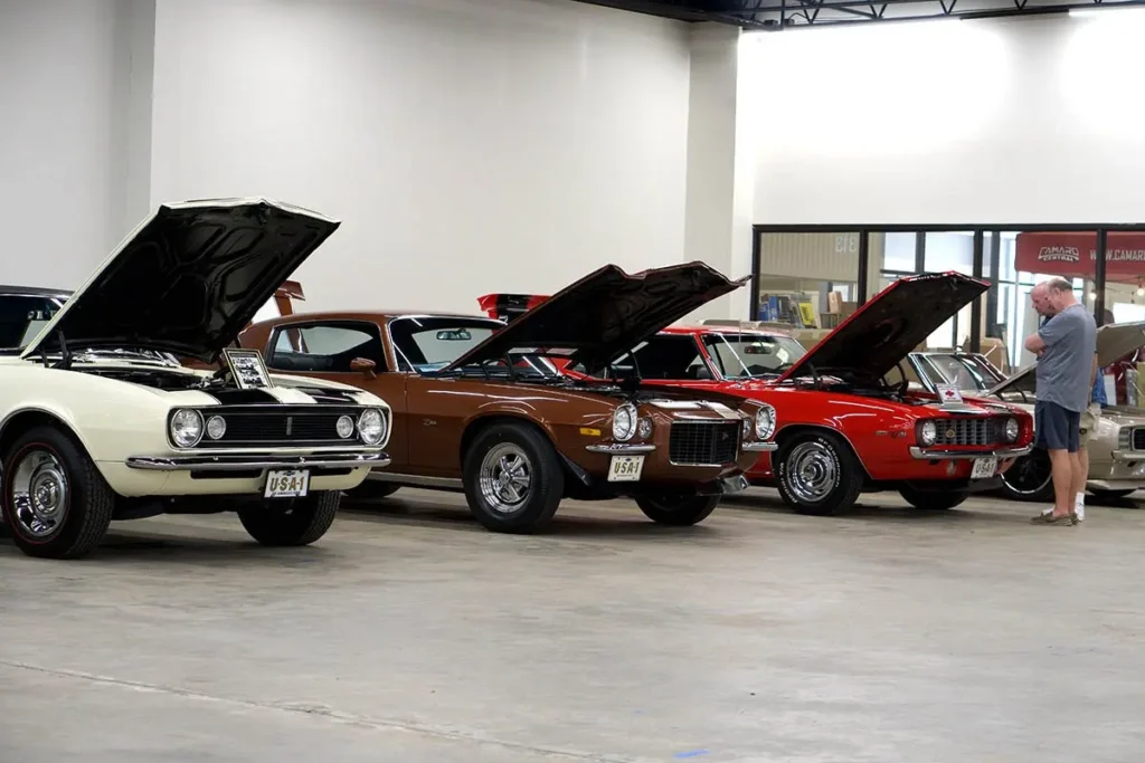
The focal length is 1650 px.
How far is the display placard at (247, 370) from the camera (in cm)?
882.0
